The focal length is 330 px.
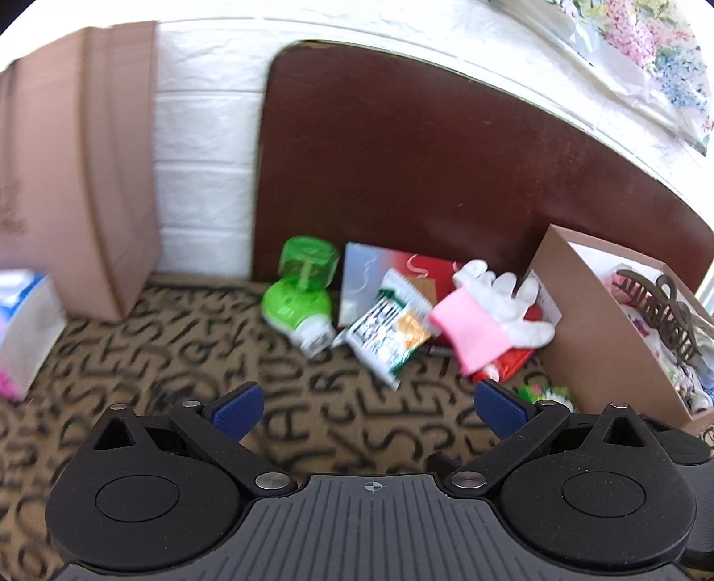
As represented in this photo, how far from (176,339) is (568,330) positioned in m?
0.364

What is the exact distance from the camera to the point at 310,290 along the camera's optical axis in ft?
0.913

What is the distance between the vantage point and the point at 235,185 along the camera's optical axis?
11.87 inches

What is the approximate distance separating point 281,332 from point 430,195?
19.5 cm

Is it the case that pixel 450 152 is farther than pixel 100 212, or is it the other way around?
pixel 450 152

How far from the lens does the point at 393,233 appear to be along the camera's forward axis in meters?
0.343

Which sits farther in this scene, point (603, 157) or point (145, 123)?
point (603, 157)

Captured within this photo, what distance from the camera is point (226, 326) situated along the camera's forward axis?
0.274 meters

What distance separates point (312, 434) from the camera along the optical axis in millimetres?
215

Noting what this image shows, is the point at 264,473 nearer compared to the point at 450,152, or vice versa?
the point at 264,473

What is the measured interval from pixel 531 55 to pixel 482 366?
1.053ft

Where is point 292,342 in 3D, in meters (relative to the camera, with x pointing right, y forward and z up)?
(-0.066, 0.277, -0.033)

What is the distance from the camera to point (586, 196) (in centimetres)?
32.8

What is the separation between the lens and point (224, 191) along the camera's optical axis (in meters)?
0.303

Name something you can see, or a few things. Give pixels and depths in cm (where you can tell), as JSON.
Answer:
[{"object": "snack packet", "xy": [388, 328], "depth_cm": 26.5}, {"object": "small green box", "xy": [546, 395]}, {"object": "pink-and-white glove", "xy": [486, 319], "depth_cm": 28.7}, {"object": "red-grey card", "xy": [380, 271]}, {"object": "paper shopping bag", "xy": [80, 178]}, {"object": "floral cloth", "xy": [647, 58]}]

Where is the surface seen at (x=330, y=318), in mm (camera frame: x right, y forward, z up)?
(-34, 278, -12)

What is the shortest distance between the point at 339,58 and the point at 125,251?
0.250 metres

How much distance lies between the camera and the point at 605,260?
36.4 cm
